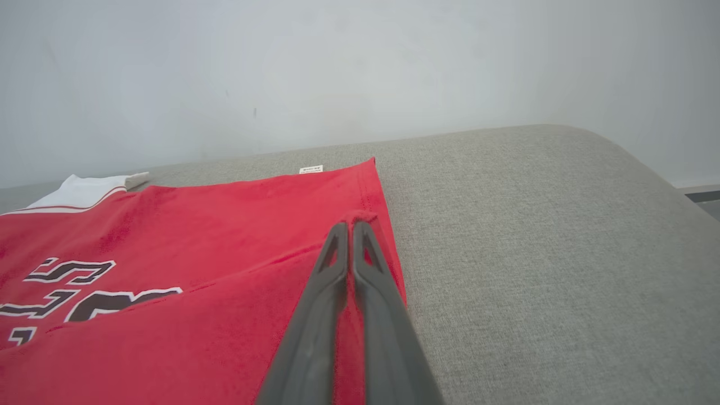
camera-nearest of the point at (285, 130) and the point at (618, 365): The point at (618, 365).
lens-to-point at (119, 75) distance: 395 mm.
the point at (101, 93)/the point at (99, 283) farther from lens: The point at (101, 93).
